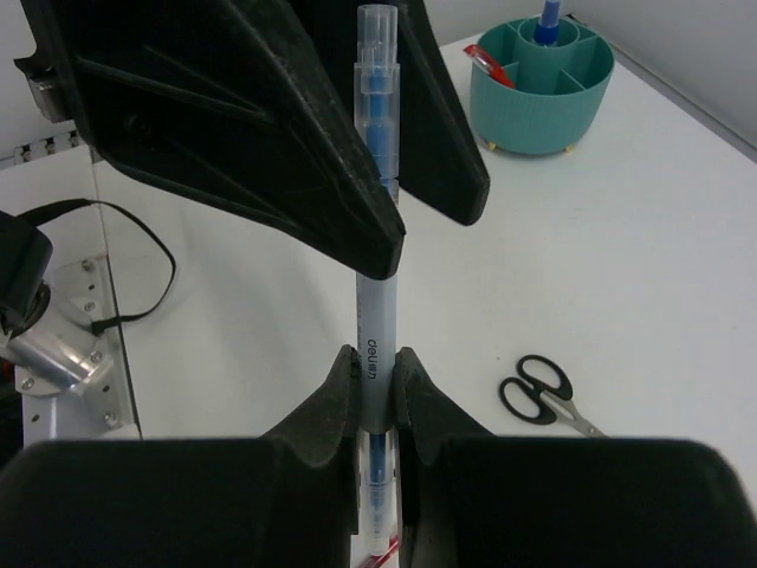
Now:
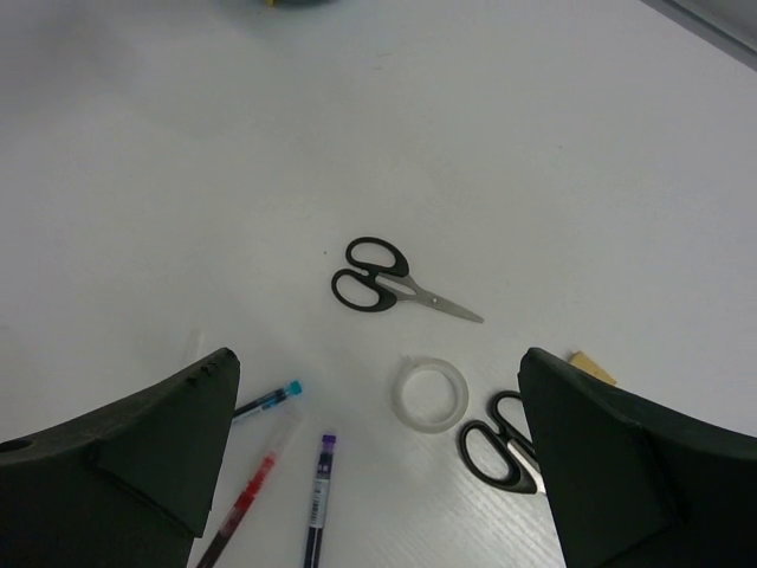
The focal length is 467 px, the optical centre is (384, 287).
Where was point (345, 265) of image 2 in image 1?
[515, 374]
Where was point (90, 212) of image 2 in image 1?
[315, 269]
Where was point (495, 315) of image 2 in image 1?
hidden
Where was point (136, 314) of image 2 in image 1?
[330, 359]
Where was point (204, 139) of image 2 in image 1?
[417, 238]
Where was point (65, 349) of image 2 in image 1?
[267, 370]
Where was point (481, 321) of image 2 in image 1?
hidden
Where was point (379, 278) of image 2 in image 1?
[543, 395]
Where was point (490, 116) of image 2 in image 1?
[668, 284]
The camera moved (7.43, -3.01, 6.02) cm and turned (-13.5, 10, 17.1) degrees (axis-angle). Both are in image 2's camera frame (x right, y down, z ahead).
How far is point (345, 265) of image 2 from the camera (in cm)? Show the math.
Match in image 1: (515, 374)
Lens distortion: small
With the camera's turn undone = (515, 374) rotated by (13.5, -10, -17.1) degrees = (433, 235)
Disparity in x = 433 - 345 = 88 px
Pixels from centre = 433 - 384 = 49 px
Depth = (focal length * move right - pixels from centre * move ahead) / disparity = (467 * 7.43 - 49 * 6.02) / 88 = (3469.81 - 294.98) / 88 = 3174.83 / 88 = 36.1 cm
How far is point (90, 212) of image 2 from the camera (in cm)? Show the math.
Match in image 1: (315, 269)
Lens distortion: small
With the camera's turn undone = (315, 269) rotated by (13.5, -10, -17.1) degrees = (206, 190)
Disparity in x = 206 - 90 = 116 px
Pixels from centre = 206 - 384 = -178 px
Depth = (focal length * move right - pixels from centre * move ahead) / disparity = (467 * 7.43 - (-178) * 6.02) / 116 = (3469.81 - (-1071.56)) / 116 = 4541.37 / 116 = 39.1 cm
